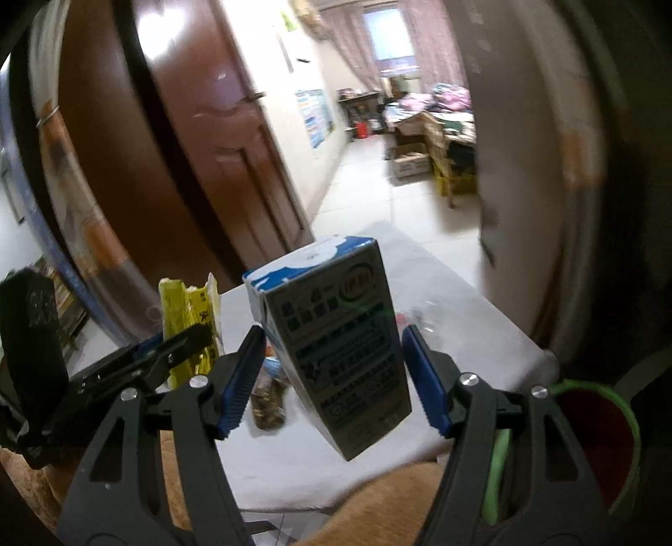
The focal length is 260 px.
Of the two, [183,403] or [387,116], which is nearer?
[183,403]

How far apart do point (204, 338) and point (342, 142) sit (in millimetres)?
3418

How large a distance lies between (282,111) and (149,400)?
6.175ft

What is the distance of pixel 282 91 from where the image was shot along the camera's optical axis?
1582mm

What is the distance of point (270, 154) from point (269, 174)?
12.2 cm

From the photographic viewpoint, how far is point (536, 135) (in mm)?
247

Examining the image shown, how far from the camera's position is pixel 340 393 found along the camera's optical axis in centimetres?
10.3

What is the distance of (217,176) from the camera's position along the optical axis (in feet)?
2.256

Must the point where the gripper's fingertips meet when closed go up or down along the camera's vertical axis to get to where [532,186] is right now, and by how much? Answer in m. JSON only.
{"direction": "up", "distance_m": 0.161}

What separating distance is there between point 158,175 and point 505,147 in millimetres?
776

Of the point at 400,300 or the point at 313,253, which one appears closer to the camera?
the point at 313,253

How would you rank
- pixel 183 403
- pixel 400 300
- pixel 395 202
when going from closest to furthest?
pixel 183 403
pixel 400 300
pixel 395 202

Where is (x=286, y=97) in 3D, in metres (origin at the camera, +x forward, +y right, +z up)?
(1.628, -0.355, 1.255)

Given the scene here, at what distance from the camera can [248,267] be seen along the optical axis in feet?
2.563

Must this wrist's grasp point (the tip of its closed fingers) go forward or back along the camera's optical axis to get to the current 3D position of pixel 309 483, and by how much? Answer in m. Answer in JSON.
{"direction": "forward", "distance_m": 0.117}

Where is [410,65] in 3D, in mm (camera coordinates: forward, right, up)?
(2982, 1189, 3072)

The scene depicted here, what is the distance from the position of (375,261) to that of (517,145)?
0.423 m

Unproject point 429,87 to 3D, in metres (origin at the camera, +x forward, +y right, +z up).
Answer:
(3.113, 1.488, 2.745)

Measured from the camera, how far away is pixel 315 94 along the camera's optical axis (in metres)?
2.357

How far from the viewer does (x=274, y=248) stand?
1.013 meters

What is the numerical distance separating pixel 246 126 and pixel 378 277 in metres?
1.083

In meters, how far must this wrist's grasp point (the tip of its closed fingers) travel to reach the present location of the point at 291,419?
0.293

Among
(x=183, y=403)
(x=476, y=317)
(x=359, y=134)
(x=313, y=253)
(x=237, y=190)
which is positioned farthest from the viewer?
(x=359, y=134)

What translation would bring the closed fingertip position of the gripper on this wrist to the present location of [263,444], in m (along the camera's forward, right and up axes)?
(0.177, -0.105, -0.234)

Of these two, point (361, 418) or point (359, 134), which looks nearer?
point (361, 418)

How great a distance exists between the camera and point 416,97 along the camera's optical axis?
2.169 metres

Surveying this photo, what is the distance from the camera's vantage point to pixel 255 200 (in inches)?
36.41
